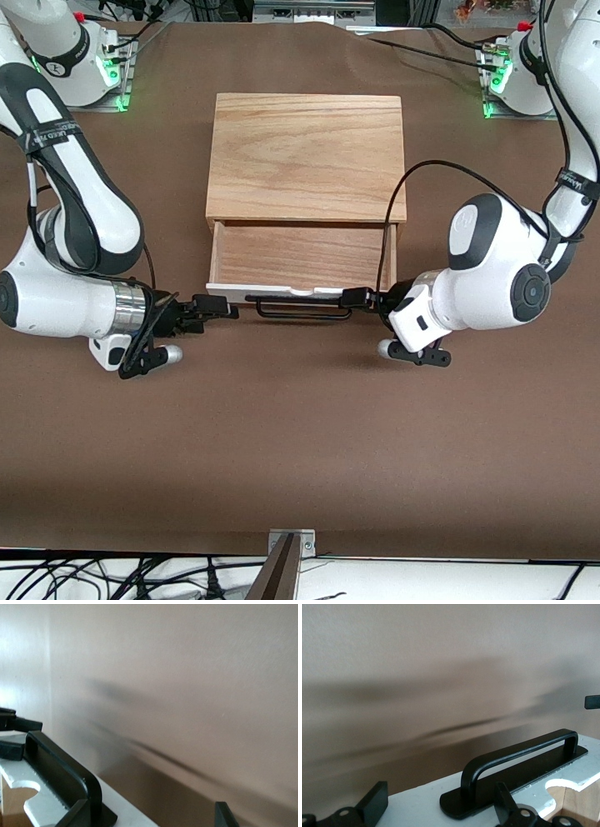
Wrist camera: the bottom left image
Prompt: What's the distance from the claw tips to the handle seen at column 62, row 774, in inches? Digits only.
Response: 6.3

